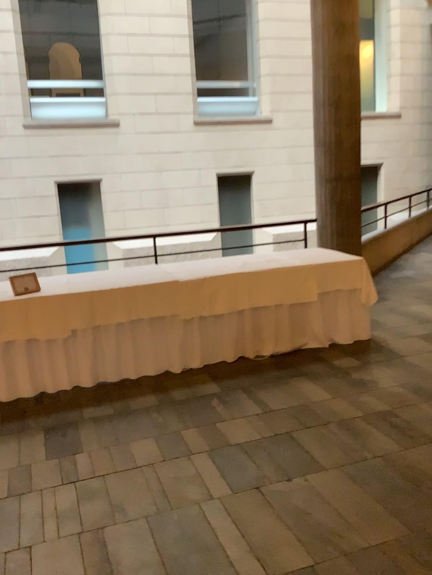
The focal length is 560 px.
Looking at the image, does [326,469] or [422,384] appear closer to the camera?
[326,469]

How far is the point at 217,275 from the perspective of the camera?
4.43 m

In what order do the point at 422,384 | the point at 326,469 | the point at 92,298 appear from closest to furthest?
the point at 326,469 → the point at 422,384 → the point at 92,298

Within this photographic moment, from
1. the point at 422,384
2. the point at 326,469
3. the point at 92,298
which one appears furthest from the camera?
the point at 92,298

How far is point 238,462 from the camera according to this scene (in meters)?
3.01

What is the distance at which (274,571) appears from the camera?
2184 mm

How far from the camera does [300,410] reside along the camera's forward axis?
3579 millimetres

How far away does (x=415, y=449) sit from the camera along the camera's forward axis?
9.86ft

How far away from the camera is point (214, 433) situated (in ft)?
11.0

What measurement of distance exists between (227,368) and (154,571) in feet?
7.37

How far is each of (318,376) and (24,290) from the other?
7.67 ft

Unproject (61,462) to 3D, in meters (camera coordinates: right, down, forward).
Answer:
(-0.86, 0.97, 3.14)

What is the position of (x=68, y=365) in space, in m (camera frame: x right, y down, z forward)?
(-1.09, 0.58, 4.18)

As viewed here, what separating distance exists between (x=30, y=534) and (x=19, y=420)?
131 cm

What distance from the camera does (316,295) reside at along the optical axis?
4.72 m

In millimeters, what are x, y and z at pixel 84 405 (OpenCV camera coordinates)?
(-906, 812, 3889)

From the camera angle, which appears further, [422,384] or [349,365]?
[349,365]

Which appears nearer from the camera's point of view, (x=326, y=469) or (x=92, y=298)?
(x=326, y=469)

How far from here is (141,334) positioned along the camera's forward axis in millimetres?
4320

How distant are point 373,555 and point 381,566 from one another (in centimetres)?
6

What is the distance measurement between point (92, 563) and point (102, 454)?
919 millimetres

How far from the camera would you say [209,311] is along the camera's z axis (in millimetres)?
4449

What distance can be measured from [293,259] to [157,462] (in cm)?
233
